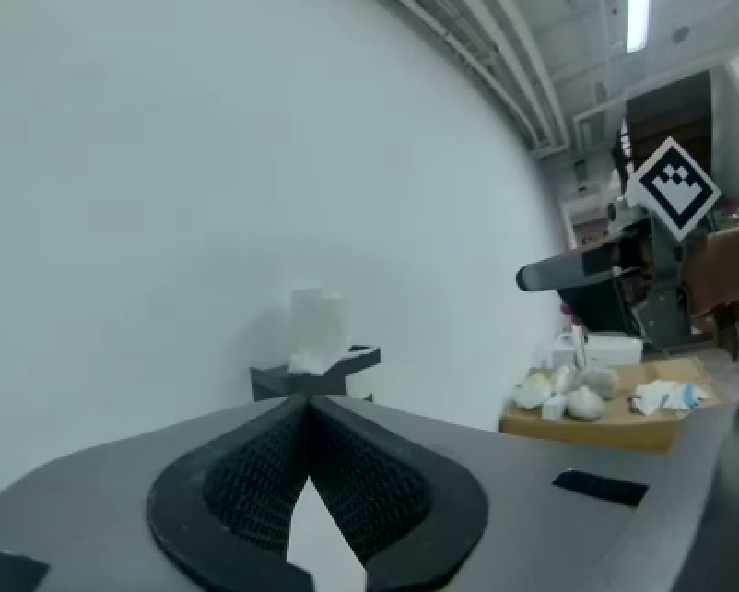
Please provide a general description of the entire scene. The photo shows an indoor space seen from just behind a pair of dark gripper fingers, with a plain wall ahead and a white roll resting on a dark fixture. To the right, a brown surface holds several pale bundled items, and another device bearing a black-and-white square marker stands above it. Pipes and a light run along the ceiling.
How much more distant than the roll at pixel (316, 327) is the spot at (546, 161) (centimeters)? 298.1
What depth does the camera see the spot at (282, 447) at (centimeters)? 9.2
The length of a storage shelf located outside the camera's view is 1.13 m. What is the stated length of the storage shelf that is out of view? The stated length of the storage shelf is 1.13 m.
Quick one: the spot at (279, 87) nearer the lens than the spot at (472, 131)? Return a boolean. True
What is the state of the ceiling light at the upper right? The ceiling light is switched on.
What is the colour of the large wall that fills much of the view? White
